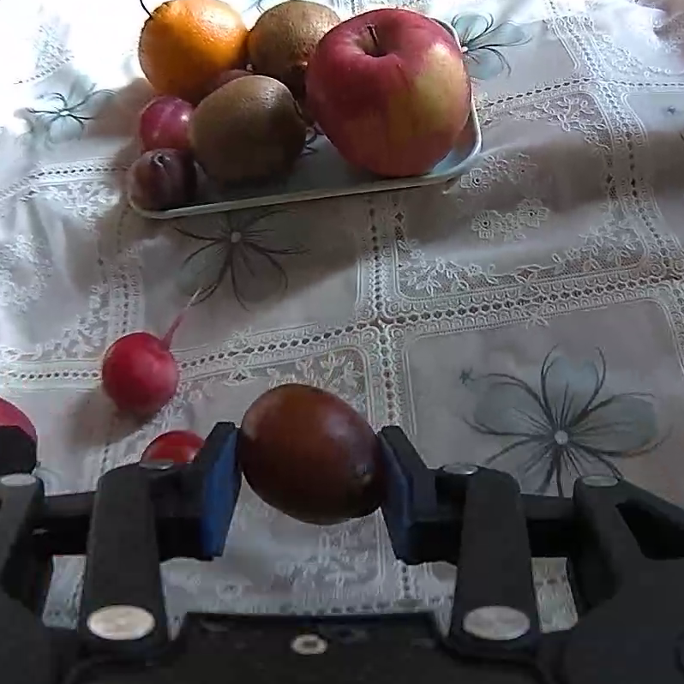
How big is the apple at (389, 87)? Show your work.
Real size ≈ 7.9 cm
Endpoints: (331, 29), (450, 148)
Size in the image = √((450 − 331)² + (148 − 29)²) = 168 px
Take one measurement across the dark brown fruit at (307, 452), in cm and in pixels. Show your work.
Real size ≈ 3.0 cm
Endpoints: (297, 384), (319, 523)
Size in the image = √((319 − 297)² + (523 − 384)²) = 141 px
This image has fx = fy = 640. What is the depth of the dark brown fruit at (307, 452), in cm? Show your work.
Distance = focal length × real size / size in the image = 640 × 3.0 / 141 = 13.6 cm
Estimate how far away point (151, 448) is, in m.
0.254
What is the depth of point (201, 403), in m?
0.290
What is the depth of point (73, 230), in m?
0.343
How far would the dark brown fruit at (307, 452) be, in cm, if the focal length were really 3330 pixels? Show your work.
Distance = focal length × real size / size in the image = 3330 × 3.0 / 141 = 70.9 cm
